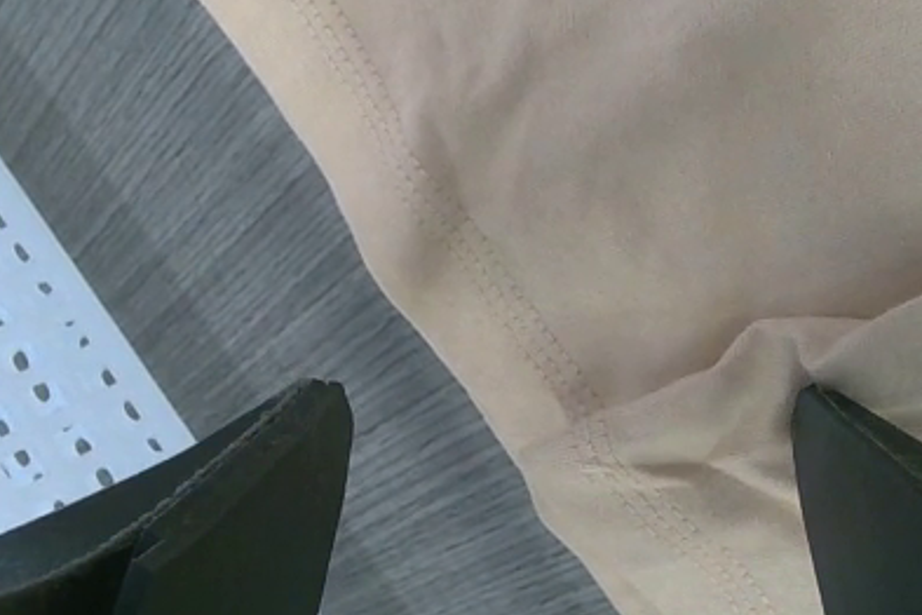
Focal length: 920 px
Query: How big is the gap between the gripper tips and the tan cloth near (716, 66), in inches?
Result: 2.3 inches.
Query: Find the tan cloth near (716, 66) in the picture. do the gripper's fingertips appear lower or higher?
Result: Lower.
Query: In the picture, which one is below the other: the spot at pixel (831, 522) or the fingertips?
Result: The spot at pixel (831, 522).
